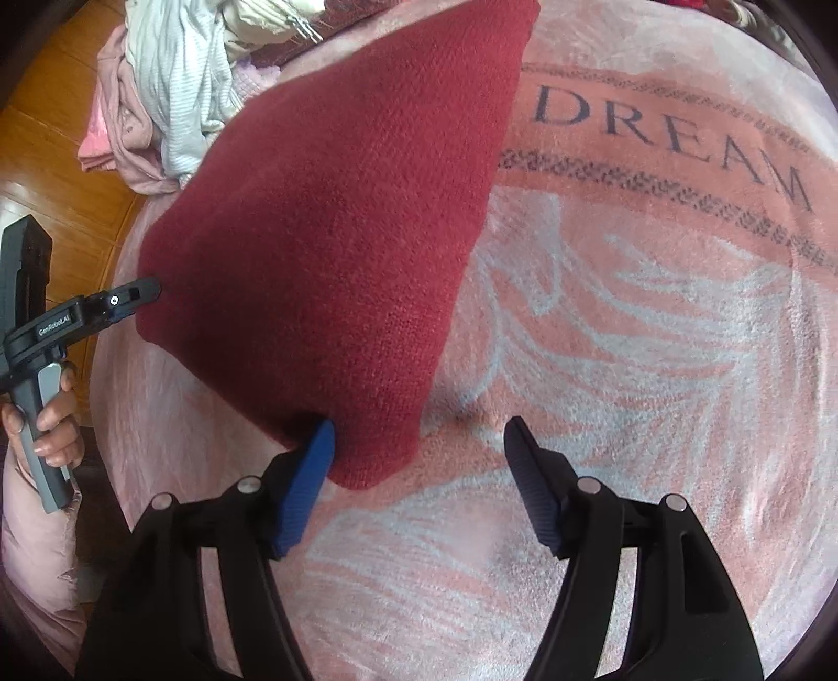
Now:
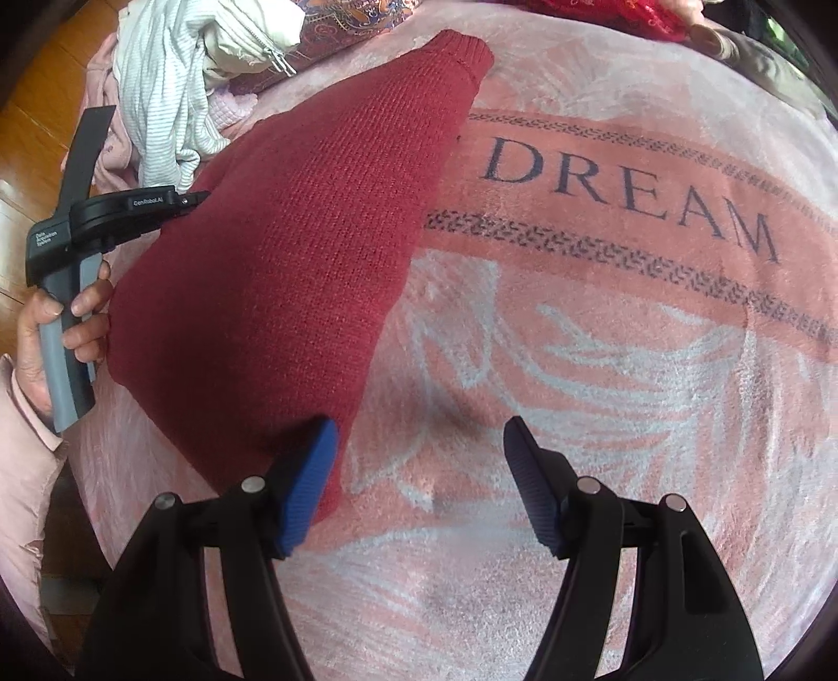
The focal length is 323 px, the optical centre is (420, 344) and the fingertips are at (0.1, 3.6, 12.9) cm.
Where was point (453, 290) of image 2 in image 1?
[517, 222]
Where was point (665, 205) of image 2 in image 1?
[707, 149]
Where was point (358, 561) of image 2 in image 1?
[421, 515]
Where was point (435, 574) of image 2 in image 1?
[506, 525]
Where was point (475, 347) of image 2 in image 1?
[544, 274]
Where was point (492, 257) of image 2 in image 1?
[552, 190]
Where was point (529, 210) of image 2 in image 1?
[583, 148]
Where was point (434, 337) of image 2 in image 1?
[501, 266]
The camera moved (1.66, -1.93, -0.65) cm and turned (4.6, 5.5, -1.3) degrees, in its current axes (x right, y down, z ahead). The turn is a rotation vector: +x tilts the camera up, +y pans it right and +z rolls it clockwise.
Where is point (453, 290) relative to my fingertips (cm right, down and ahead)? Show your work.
Match in image 1: (517, 222)
Lens distortion: too large to triangulate
Depth ≈ 15.1 cm
Right of the camera = (x - centre x) × depth / focal length = (453 - 420) × 15.1 / 323 = 1.5 cm
Down from the camera = (y - centre y) × depth / focal length = (290 - 344) × 15.1 / 323 = -2.5 cm
From the fingertips = (right, down, depth) - fingertips = (1.5, -2.5, 15.1) - (0.1, 3.6, 12.9) = (1.4, -6.1, 2.2) cm
Between the fingers? no
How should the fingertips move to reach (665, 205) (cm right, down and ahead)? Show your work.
Match in image 1: (707, 149)
Lens distortion: too large to triangulate
Depth ≈ 13.1 cm
Right of the camera ≈ 14.0 cm
Down from the camera ≈ -8.0 cm
From the fingertips = (right, down, depth) - fingertips = (14.0, -8.0, 13.1) - (0.1, 3.6, 12.9) = (13.9, -11.6, 0.2) cm
Between the fingers? no
